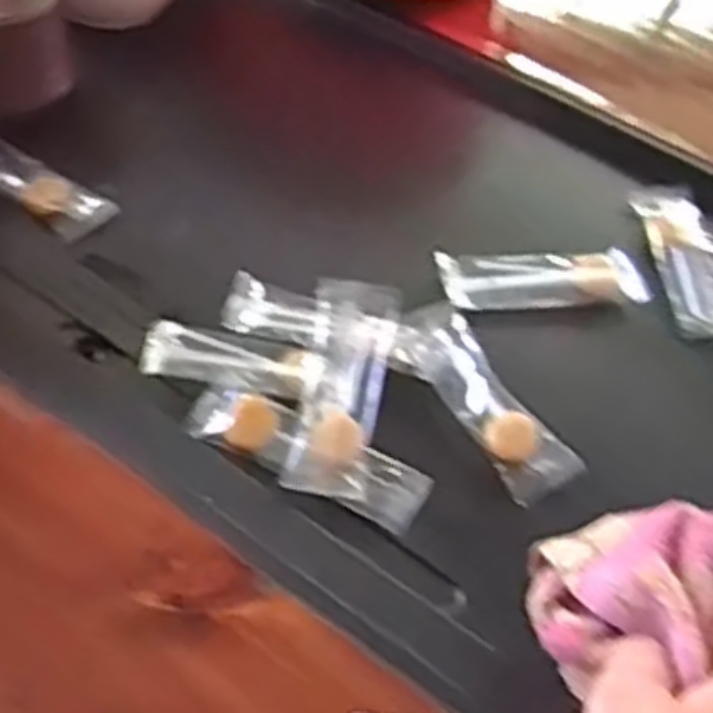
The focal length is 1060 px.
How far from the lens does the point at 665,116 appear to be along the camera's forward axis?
2.500 feet

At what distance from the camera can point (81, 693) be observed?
0.39m

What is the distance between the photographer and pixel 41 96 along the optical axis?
616 mm

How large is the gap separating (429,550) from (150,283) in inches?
8.20

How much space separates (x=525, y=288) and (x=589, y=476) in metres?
0.12

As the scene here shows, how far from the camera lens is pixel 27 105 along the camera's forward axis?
2.013ft

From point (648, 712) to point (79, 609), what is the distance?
212mm

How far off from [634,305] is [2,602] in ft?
1.20

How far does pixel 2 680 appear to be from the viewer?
0.39m

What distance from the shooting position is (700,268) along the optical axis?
2.022ft

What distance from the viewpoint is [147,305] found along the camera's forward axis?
55.3 cm

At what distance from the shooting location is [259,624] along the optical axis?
424 millimetres

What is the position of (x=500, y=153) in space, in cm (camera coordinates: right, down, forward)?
(9.2, -13.3, 71.0)

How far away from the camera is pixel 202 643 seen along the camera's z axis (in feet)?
1.35

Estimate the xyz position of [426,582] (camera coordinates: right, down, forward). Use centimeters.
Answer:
(2.9, 9.9, 46.8)

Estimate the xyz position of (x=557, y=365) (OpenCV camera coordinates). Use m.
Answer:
(0.100, 0.005, 0.551)
